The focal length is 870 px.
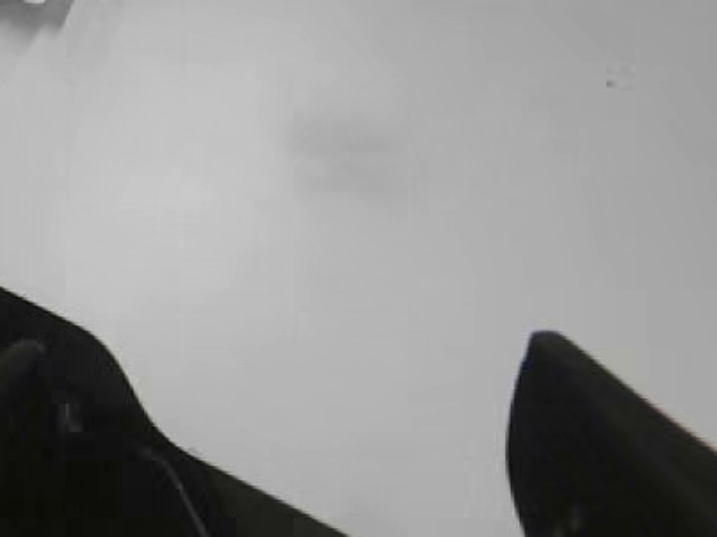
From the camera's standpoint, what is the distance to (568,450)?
103 mm

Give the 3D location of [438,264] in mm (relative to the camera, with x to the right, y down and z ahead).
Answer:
(32, -2, 349)

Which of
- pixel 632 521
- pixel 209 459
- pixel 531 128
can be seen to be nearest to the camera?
pixel 632 521

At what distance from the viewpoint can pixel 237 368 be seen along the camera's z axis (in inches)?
13.26

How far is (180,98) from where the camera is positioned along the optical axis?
355 mm

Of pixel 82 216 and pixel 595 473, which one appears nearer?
pixel 595 473

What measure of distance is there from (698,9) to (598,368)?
0.309 m

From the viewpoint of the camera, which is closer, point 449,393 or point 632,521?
point 632,521

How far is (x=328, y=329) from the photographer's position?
34.1 centimetres

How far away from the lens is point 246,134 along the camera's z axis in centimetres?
35.3

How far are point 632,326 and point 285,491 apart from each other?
147 mm

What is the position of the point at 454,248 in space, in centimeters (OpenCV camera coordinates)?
(3.8, -0.8, 35.0)

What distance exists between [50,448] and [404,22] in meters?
0.286

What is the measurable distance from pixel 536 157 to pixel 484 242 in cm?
4.2

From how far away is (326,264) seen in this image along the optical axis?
34.6 centimetres

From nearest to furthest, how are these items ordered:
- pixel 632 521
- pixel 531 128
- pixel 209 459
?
pixel 632 521 → pixel 209 459 → pixel 531 128

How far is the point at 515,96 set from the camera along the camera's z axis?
0.362m

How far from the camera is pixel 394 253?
0.348m

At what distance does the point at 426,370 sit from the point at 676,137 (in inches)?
5.50

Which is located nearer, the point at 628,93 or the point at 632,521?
the point at 632,521

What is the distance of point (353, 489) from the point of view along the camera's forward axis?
1.085 ft

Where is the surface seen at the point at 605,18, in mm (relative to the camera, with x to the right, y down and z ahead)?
(103, -104, 369)

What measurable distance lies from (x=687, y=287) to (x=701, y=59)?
0.313 ft
